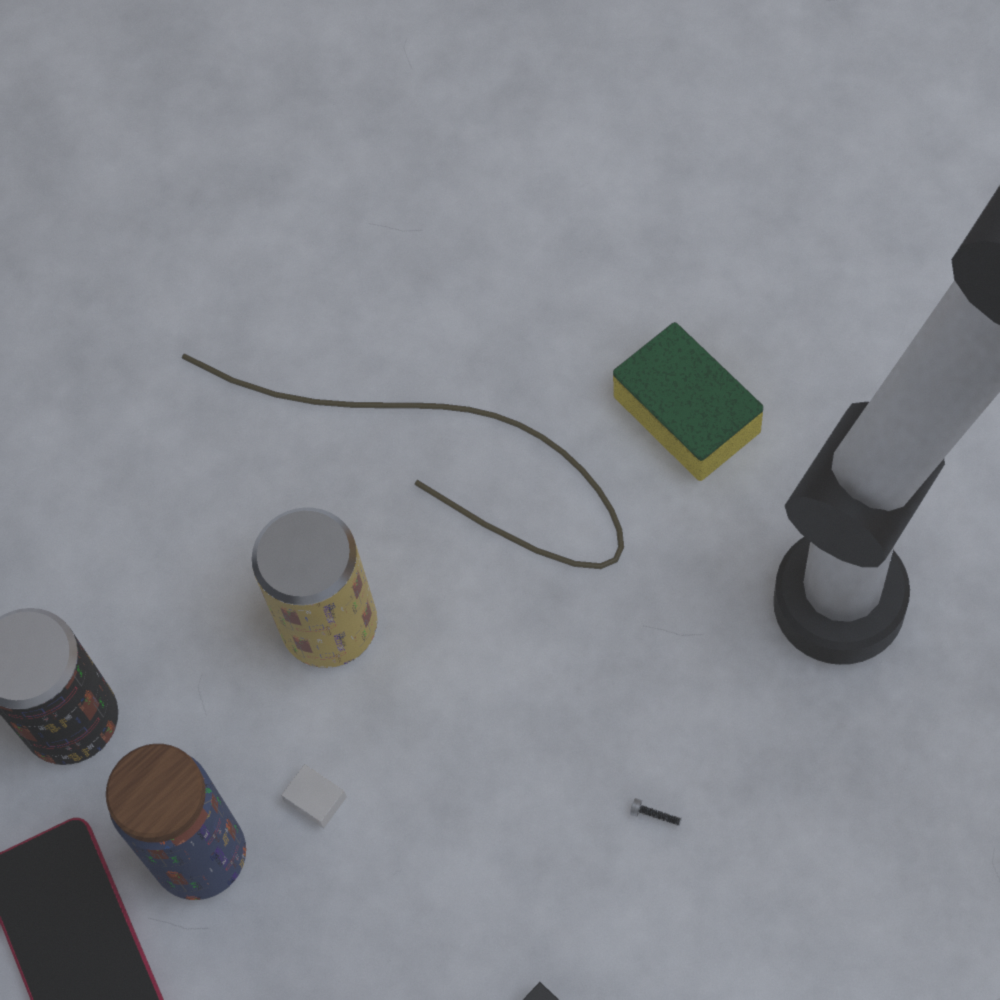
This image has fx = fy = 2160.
Work out how far the spot at (876,155) is from the camera's viewpoint. Measure in m. Round it. Digits only. 1.6
Let me know the depth of the can seen at (315,587). Measure in m. Round it. Digits only. 1.3
Based on this photo, what's the distance between the sponge seen at (687,401) and the spot at (928,554) in m? Round it. Digits only. 0.2
Is the sponge seen at (687,401) less than 1 m out from the lens? Return a boolean. False
Work out how far the spot at (275,170) is from the camera's viewpoint. Measure in m. Round it. Digits only. 1.6
what's the real distance the spot at (14,867) to the spot at (152,87)
Measure in m. Round it. Digits only. 0.6
Which is at less depth: the spot at (152,87) or the spot at (14,867)? spot at (14,867)
